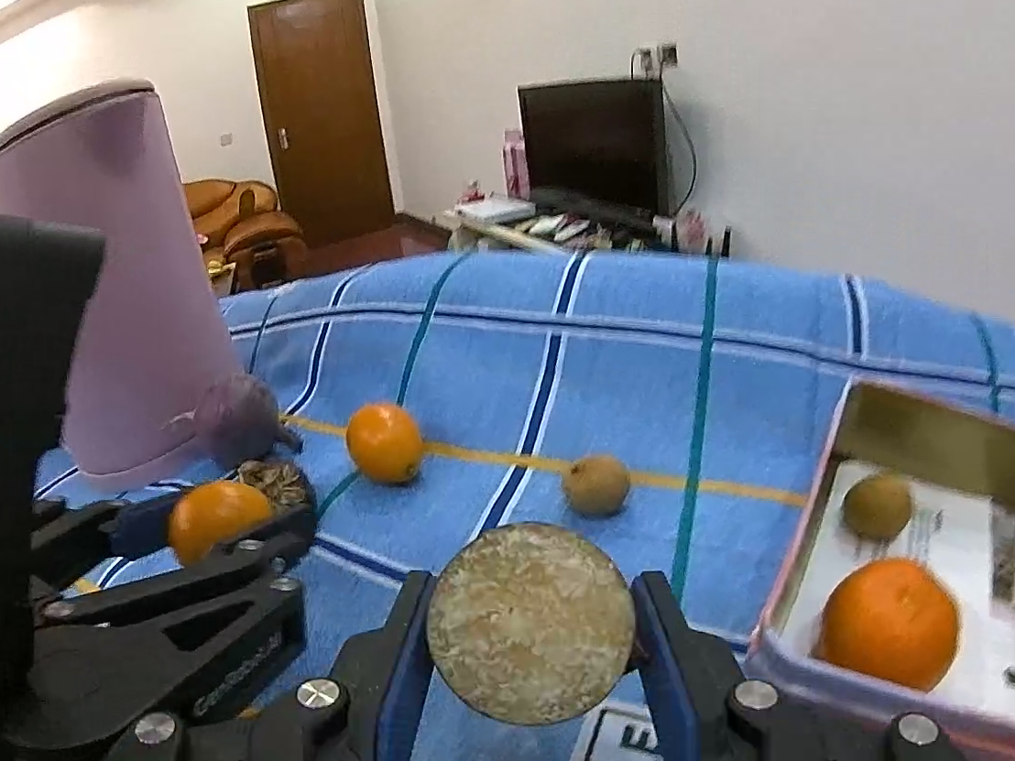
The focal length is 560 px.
Measure the straight-line distance from the orange at x=889, y=622 to the blue checked cloth at x=558, y=358. Report lengths in centimeters. Format: JSON
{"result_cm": 20.5}

At what distance from the camera does the small tan fruit at x=598, y=482 appear, in centimeters? Format: JSON
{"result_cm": 22.2}

Give me the range from the camera to the blue checked cloth. Report lengths in centimeters. Format: JSON
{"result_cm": 28.9}

